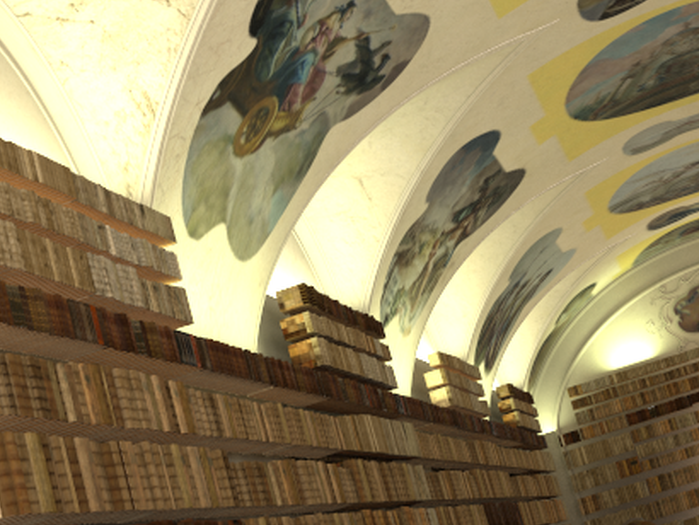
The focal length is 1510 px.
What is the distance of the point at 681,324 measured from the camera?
36.6 meters

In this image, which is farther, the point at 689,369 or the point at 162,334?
the point at 689,369

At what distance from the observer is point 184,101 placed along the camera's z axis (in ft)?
41.8

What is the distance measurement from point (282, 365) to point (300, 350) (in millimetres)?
1752

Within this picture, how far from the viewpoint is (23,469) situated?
861 centimetres

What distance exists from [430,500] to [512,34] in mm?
6129

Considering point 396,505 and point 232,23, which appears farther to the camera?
point 396,505

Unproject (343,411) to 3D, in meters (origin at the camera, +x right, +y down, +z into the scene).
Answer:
(-0.06, 1.71, 17.53)

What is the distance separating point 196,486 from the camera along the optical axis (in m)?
11.3

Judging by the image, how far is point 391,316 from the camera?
21681mm

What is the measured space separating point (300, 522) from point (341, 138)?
473 cm

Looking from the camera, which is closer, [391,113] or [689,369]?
[391,113]

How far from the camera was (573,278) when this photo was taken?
112ft

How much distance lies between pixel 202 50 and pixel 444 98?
660cm

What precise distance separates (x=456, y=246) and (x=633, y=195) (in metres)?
7.21

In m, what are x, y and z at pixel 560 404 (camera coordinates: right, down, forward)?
(5.19, 3.50, 37.01)

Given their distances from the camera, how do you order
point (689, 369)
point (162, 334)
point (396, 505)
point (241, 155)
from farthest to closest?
point (689, 369) > point (396, 505) > point (241, 155) > point (162, 334)

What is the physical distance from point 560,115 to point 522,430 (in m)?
10.9

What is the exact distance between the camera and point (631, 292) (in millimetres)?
37028

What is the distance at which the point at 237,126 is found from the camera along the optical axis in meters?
14.0

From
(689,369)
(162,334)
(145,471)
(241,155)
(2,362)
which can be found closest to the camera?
(2,362)

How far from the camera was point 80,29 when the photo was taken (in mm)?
12194

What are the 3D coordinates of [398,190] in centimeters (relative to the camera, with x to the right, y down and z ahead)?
(64, -95, 1970)
